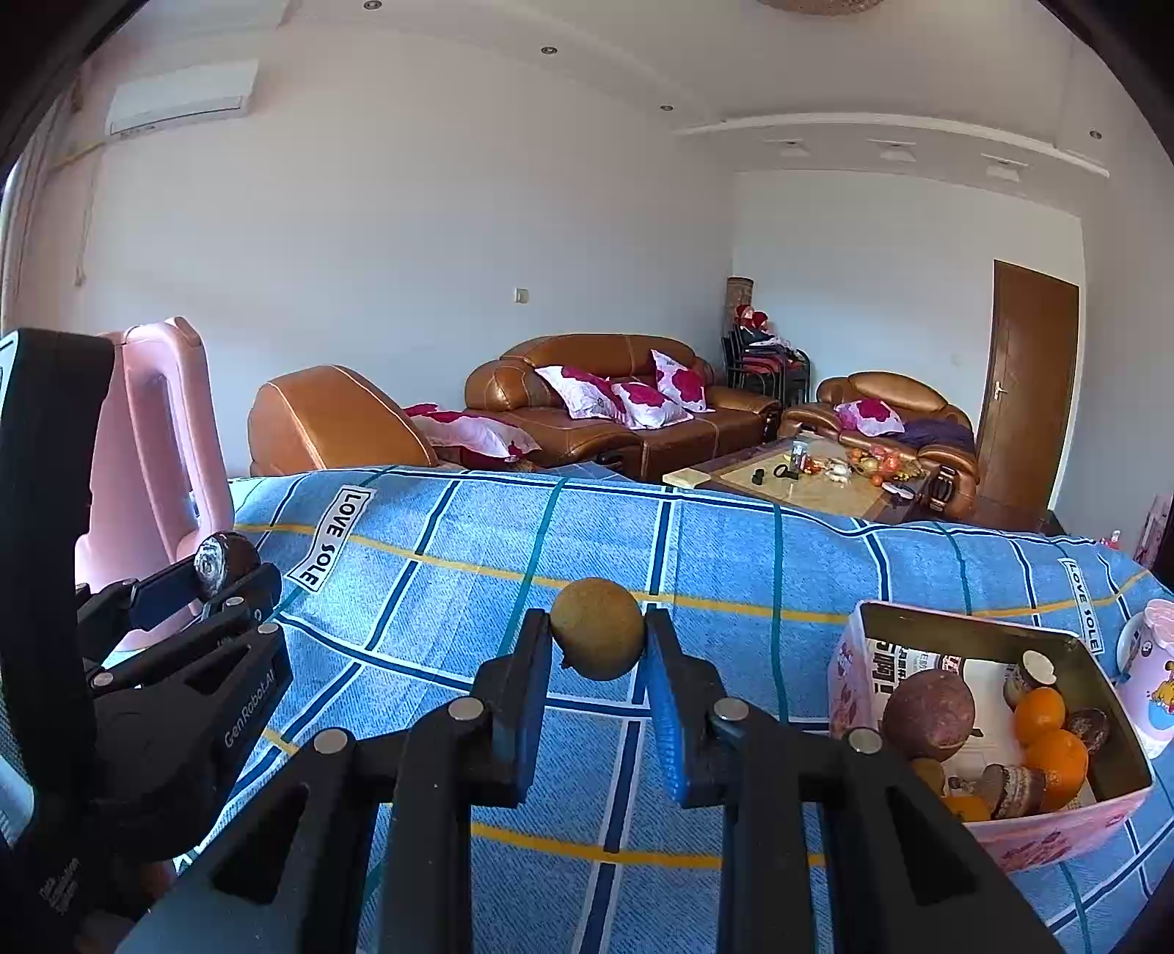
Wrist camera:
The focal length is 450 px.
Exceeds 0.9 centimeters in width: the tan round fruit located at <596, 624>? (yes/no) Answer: Yes
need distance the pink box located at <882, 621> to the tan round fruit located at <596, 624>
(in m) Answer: 0.209 meters
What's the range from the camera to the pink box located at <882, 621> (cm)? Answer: 22.1 centimeters
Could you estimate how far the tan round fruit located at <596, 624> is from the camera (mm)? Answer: 107 millimeters
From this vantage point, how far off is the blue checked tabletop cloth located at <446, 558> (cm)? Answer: 28.9 centimeters
